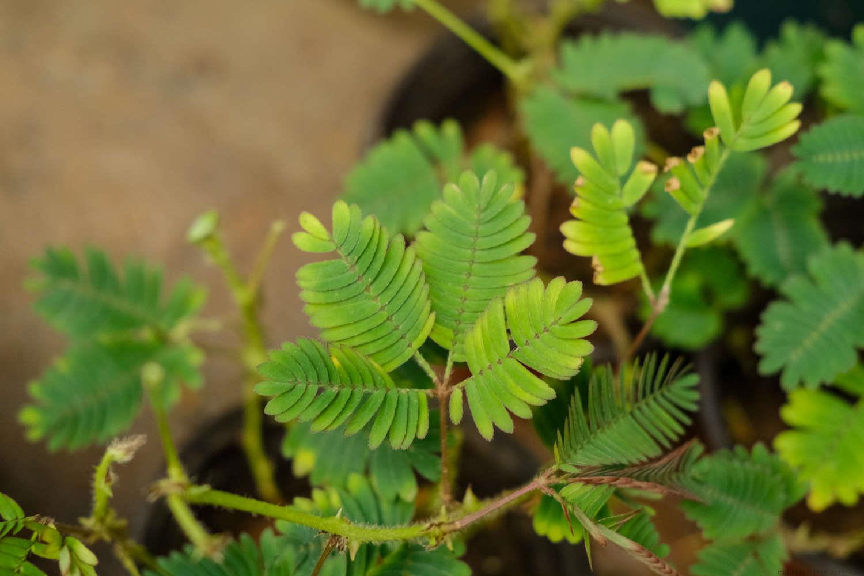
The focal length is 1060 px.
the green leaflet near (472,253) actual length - 1.5 inches
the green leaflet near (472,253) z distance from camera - 8.5 inches
